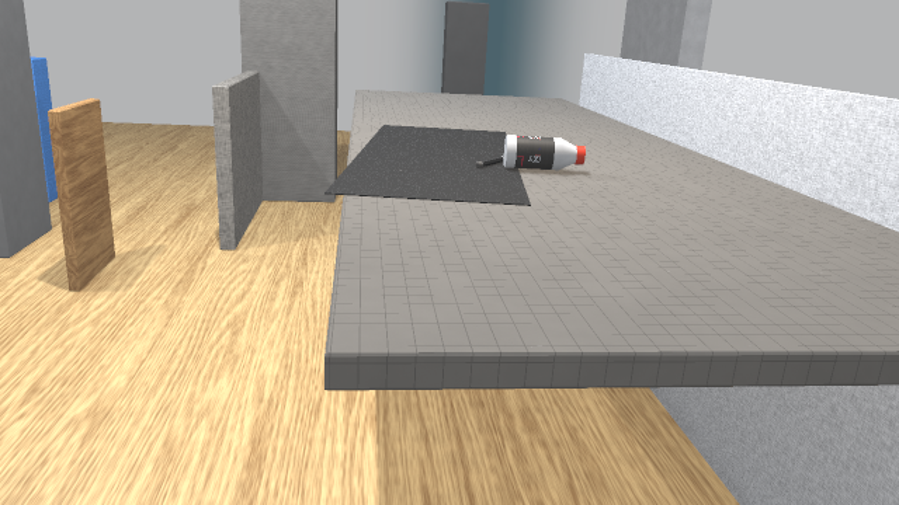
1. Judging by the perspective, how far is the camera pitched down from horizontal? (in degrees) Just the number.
18
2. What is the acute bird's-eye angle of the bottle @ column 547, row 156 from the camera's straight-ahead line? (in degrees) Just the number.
89
